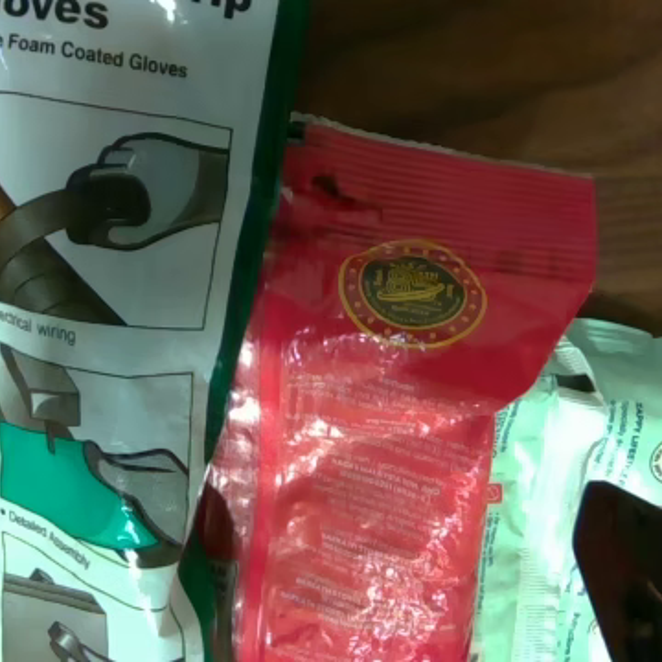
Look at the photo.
| the red packet at [414, 423] distance from fingertips (centimetres) | 4.5 |
